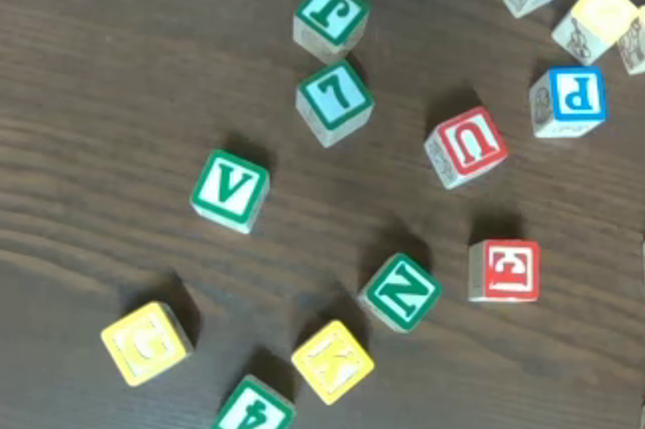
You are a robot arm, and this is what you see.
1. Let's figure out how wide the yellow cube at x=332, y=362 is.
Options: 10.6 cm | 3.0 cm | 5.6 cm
3.0 cm
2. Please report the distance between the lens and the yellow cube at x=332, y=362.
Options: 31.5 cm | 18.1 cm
31.5 cm
